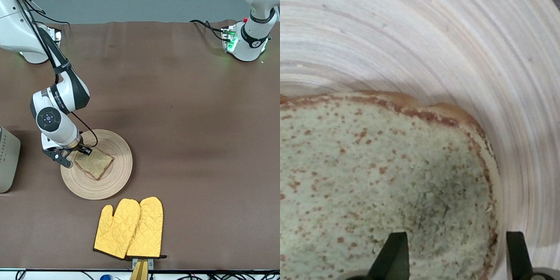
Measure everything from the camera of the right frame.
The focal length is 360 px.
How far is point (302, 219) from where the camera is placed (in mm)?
185

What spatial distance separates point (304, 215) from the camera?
184 mm

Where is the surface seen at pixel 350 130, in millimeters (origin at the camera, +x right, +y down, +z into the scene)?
(-30, -4, 167)

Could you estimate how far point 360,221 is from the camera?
179mm

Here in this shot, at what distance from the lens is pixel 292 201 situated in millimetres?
184

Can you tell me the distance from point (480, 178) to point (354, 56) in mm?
79

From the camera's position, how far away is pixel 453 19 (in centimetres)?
14.9

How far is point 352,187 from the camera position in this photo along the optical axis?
175 mm

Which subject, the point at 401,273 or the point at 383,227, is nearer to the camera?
the point at 401,273

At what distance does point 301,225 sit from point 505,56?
12.4 cm

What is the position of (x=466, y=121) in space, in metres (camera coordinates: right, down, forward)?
(0.020, -0.008, 0.156)

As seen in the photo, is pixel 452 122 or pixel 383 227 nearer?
pixel 452 122

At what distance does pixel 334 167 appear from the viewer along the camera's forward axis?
17.4 cm

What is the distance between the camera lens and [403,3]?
15.3cm

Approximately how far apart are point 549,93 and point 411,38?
0.064 metres

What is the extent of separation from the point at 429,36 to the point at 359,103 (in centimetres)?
4.1

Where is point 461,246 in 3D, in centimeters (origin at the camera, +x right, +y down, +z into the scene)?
(1.9, 4.9, 16.8)

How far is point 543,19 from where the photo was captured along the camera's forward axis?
13.4 cm

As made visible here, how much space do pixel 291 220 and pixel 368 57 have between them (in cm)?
8.5

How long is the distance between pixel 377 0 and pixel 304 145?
7.2 centimetres
